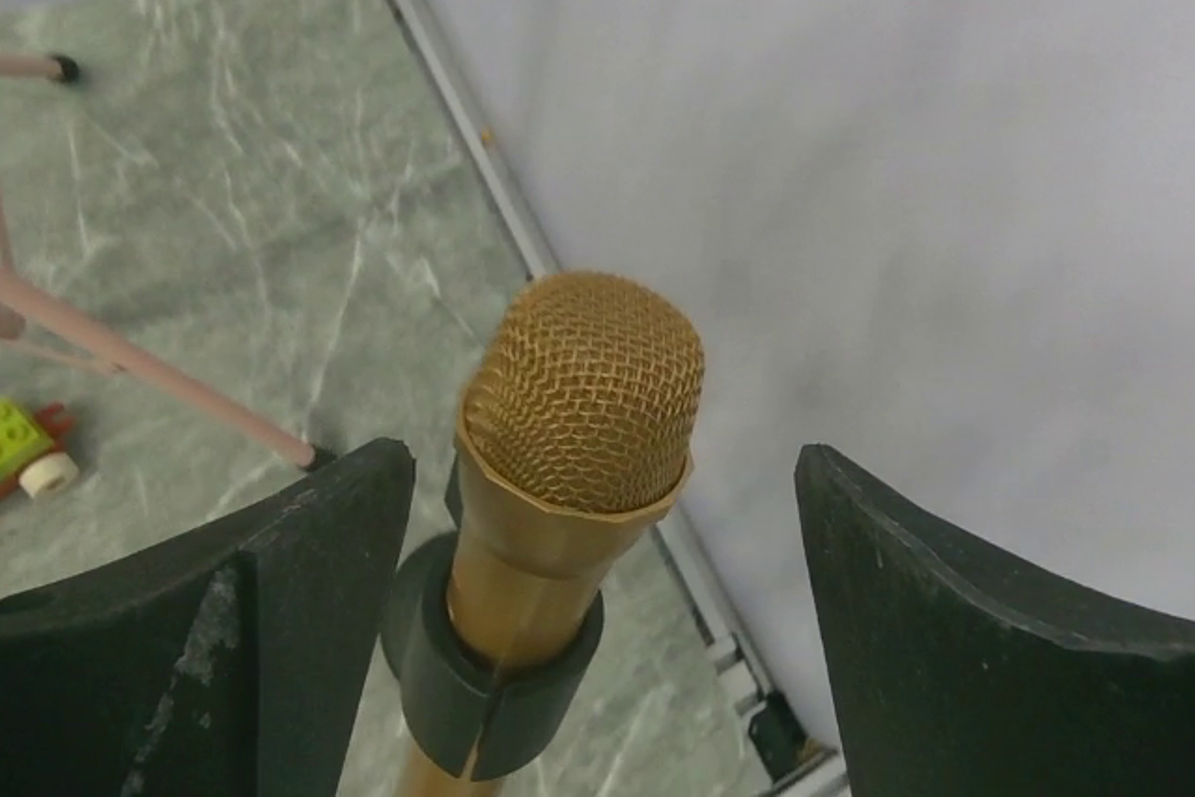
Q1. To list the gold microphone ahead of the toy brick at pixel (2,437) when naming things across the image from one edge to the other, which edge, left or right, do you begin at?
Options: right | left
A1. right

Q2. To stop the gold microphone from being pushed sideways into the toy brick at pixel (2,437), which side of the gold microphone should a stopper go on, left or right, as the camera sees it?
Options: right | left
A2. left

